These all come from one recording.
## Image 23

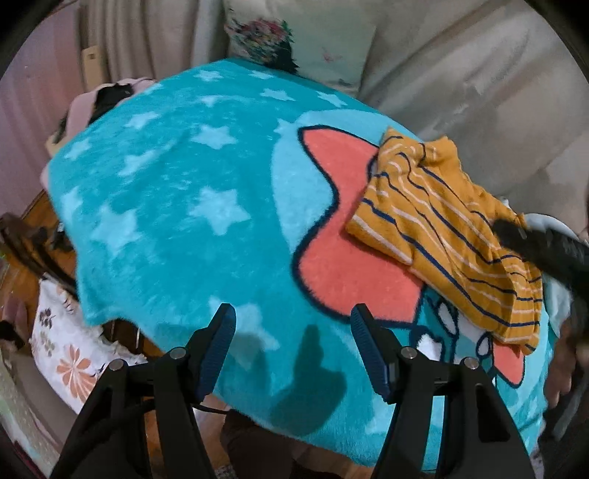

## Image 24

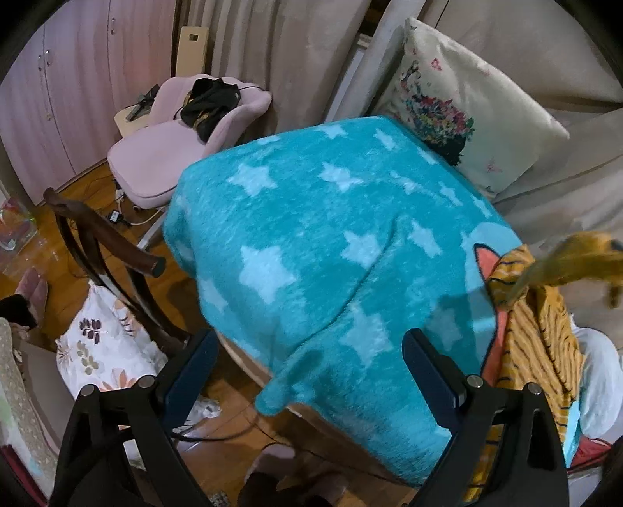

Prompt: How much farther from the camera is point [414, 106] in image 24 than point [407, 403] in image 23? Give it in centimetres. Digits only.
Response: 35.0

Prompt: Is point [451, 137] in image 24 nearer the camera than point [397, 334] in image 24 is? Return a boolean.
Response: False

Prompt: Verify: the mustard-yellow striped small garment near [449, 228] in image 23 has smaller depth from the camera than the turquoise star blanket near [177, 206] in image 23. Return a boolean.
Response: False

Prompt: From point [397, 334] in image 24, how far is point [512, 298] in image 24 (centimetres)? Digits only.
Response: 25.4

